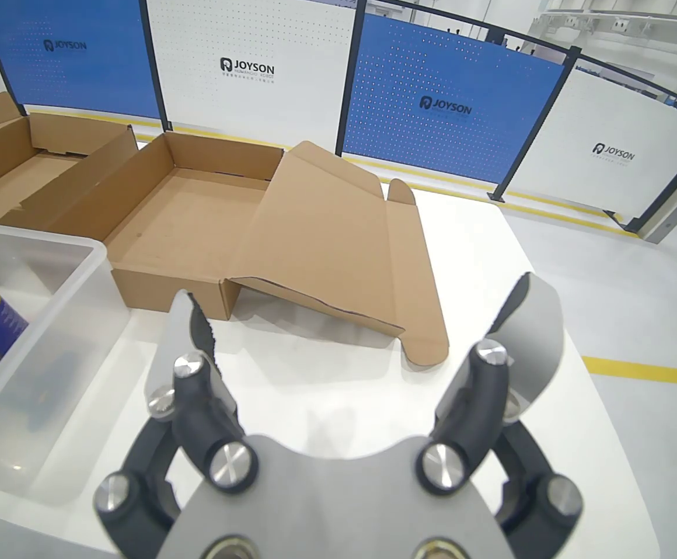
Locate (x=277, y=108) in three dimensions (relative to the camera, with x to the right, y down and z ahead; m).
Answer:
(-0.476, -1.347, 2.160)

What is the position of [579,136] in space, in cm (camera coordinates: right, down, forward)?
(186.5, -109.9, 200.8)

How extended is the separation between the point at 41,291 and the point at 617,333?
2.256 metres

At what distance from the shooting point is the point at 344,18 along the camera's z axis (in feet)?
5.651

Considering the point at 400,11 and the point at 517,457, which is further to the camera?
the point at 400,11

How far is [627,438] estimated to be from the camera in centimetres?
105.8

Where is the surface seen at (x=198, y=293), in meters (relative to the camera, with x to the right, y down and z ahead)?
(-0.142, 0.014, 0.285)

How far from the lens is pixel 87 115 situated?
2.309 metres

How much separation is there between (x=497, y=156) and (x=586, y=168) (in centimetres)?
75.4

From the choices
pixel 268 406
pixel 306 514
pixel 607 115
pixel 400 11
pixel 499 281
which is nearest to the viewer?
pixel 306 514

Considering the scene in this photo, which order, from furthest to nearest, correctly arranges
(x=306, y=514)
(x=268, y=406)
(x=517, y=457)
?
(x=268, y=406) > (x=517, y=457) > (x=306, y=514)

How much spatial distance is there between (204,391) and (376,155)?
8.343 ft

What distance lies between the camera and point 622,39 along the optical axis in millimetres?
1992

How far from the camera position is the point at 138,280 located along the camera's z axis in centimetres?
27.6

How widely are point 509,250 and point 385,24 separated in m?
2.018

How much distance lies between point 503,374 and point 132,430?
0.961ft

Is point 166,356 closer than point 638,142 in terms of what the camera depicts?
Yes

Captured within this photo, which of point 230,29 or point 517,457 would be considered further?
point 230,29

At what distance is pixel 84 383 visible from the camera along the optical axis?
24.4 centimetres

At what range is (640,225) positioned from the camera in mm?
2353

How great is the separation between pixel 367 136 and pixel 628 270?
2229 mm

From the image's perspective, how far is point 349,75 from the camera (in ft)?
6.396

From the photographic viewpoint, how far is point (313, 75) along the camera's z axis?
197.1 centimetres
